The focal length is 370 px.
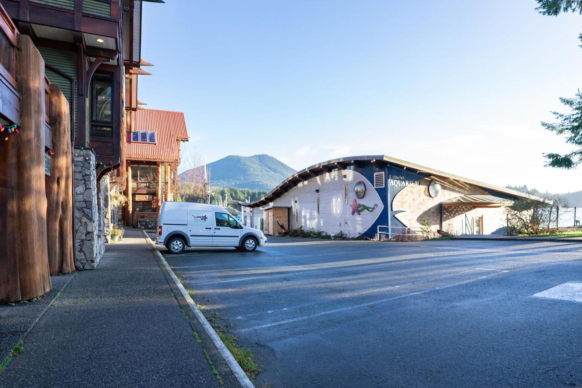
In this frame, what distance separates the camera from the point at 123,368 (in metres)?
3.43

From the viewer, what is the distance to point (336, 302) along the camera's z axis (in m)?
6.60

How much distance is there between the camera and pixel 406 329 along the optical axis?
501 cm

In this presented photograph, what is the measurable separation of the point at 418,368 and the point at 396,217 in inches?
848

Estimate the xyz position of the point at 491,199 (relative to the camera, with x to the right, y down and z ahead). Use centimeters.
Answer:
(1385, 37, 2630)

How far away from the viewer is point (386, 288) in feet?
25.5

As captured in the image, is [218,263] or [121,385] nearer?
[121,385]

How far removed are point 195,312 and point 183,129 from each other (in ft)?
112

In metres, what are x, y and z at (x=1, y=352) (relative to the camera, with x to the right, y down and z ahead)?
(-2.91, 1.60, 3.66)

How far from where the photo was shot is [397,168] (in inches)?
989

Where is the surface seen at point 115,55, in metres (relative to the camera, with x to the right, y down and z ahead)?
(-5.13, -4.05, 10.91)

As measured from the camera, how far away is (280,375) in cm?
370

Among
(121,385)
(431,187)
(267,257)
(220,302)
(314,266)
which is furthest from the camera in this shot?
(431,187)

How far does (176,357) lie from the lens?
3.70m

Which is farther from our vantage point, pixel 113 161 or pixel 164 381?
pixel 113 161

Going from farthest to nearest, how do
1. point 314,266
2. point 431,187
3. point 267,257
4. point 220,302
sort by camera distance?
point 431,187 > point 267,257 > point 314,266 > point 220,302

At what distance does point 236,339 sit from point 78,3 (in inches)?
390

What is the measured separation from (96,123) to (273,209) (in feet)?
82.6

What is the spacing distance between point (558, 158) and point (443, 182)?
843cm

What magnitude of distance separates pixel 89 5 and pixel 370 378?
11.2m

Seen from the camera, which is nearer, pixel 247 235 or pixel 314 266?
pixel 314 266

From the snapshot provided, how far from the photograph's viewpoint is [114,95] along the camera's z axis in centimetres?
1243

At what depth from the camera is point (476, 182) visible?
27.1m
